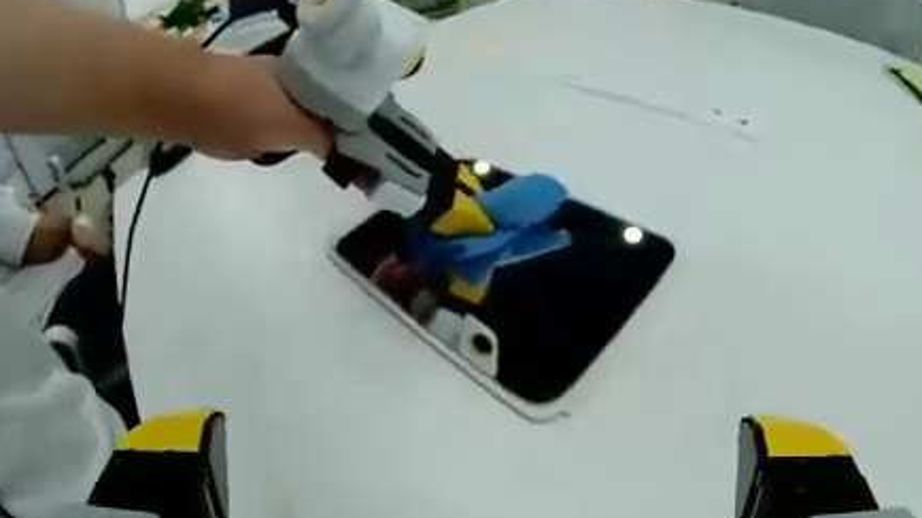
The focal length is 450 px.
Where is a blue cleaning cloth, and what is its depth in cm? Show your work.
Location: (517, 209)
Edge pixels: (418, 268), (565, 201)
Apparent size = sqrt((565 - 418)^2 + (268 - 201)^2) = 162 px
Real size: about 11.7 cm
Depth = focal length * real size / apparent size = 450 * 11.7 / 162 = 32.5 cm
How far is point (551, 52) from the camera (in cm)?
64.7
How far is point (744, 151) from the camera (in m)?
0.363
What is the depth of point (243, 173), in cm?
51.8
